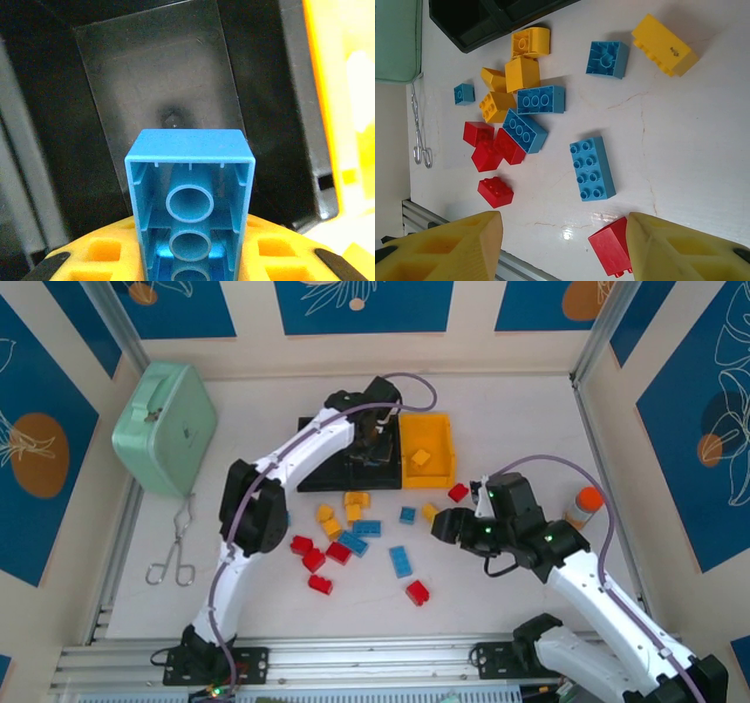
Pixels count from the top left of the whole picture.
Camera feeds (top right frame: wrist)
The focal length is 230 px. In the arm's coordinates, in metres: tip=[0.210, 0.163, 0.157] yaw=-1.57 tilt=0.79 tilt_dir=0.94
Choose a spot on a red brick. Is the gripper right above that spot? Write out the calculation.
Red brick: pixel (612, 246)
Spot straight below the gripper: (666, 173)
Error right in the image ≈ -0.038 m
Error up in the image ≈ -0.068 m
Image right, in the arm's axes = (cos(yaw), sin(yaw)) = (cos(-1.57), sin(-1.57)) = (0.001, -1.000)
Image up, in the arm's axes = (-sin(yaw), cos(yaw)) = (1.000, 0.001)
Move = error right × image right + error up × image up = -0.038 × (0.001, -1.000) + (-0.068) × (1.000, 0.001) = (-0.068, 0.038) m
Goal = tip + move = (0.210, 0.163) + (-0.068, 0.038) = (0.142, 0.201) m
Length of the move = √((-0.068)² + 0.038²) = 0.078 m
Lined up (within 0.02 m)? 0.078 ≥ 0.02, so no
